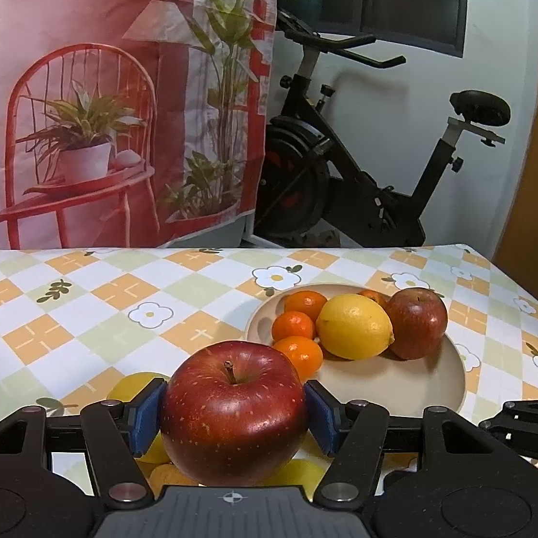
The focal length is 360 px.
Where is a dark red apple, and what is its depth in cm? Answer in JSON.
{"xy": [234, 411], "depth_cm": 11.4}
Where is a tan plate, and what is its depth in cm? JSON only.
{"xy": [405, 387], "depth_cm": 27.8}
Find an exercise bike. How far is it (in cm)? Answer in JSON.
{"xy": [298, 193], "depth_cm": 134.4}
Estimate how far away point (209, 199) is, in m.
1.159
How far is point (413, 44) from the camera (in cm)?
106.8
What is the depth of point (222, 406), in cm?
11.5
